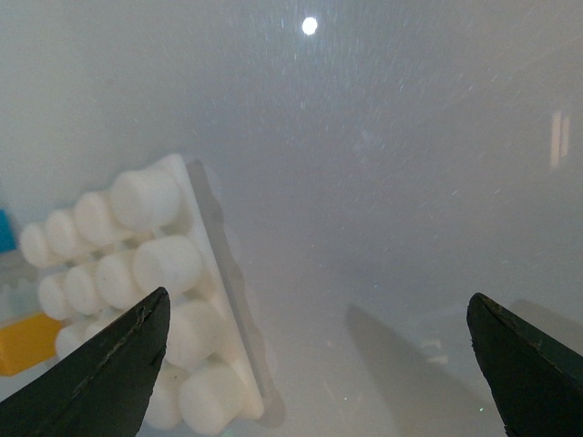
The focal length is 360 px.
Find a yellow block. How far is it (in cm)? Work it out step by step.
Pixel: (27, 340)
Edge pixels: (18, 322), (36, 363)
Apparent span = sqrt((36 - 18)^2 + (363 - 322)^2) = 45 px
True span: about 2.8 cm
Distance from the camera = focal length * true span / apparent span = 360 * 2.8 / 45 = 22.4 cm
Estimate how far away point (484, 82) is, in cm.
10.6
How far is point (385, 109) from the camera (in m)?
0.12
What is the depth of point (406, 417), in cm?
13.4
